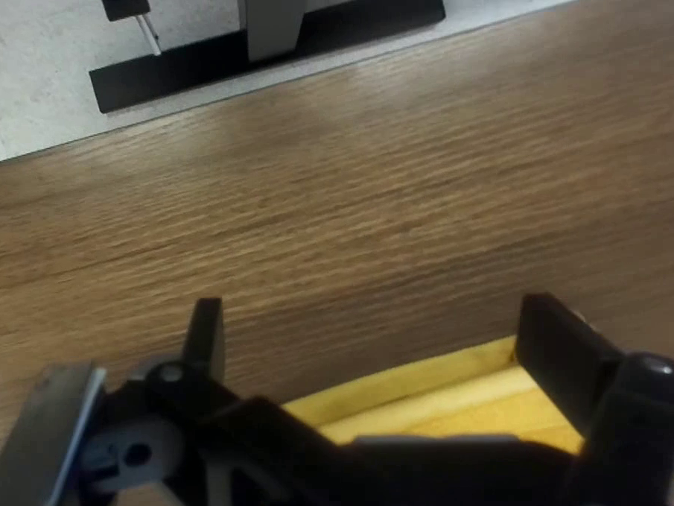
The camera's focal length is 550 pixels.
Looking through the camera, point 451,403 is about 0.286m away.
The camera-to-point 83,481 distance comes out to 0.087m.
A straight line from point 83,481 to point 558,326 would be 0.117m long.
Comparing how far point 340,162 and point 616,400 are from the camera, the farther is point 340,162.
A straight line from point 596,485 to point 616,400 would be 0.029m long.
